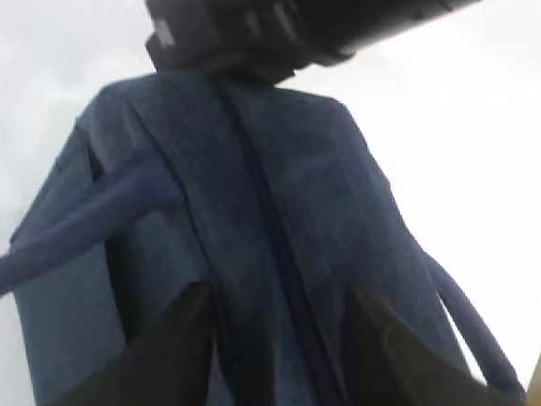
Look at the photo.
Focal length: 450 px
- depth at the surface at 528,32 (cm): 50.6
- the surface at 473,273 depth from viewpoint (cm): 38.2
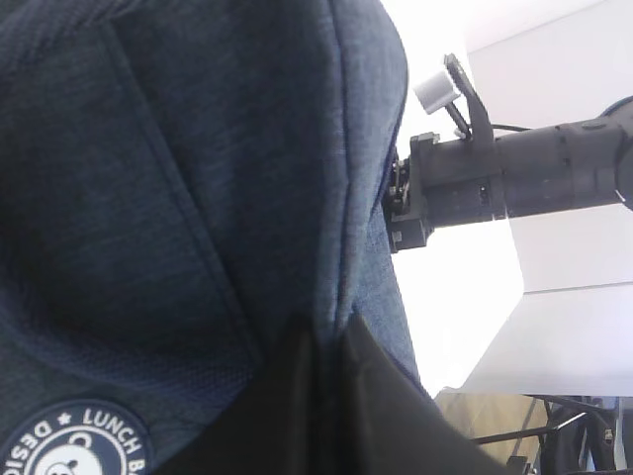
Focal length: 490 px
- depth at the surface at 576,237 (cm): 152.0
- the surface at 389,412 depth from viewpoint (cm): 7.7
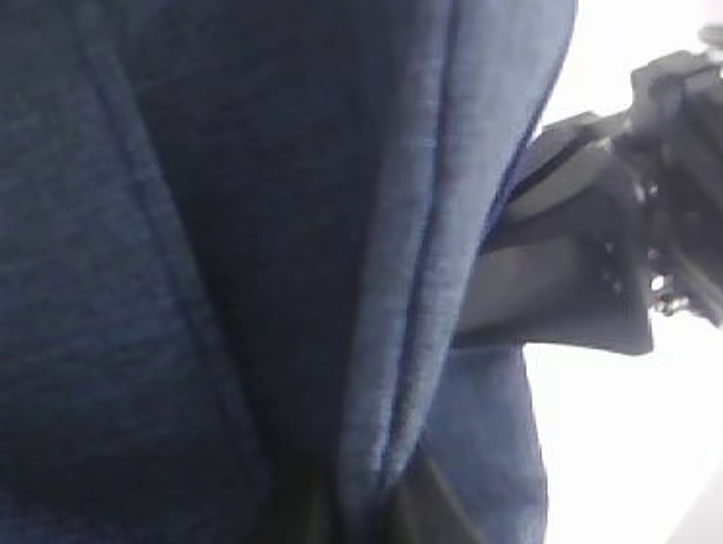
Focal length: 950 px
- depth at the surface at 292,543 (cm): 9.2
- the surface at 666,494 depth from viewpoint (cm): 62.1
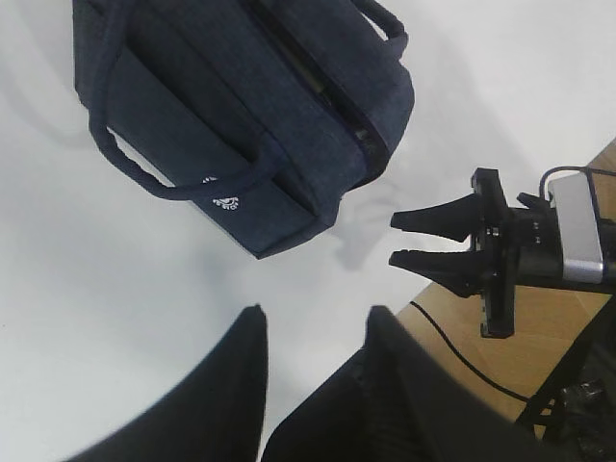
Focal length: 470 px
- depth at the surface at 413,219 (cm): 39.9
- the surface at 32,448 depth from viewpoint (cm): 37.0
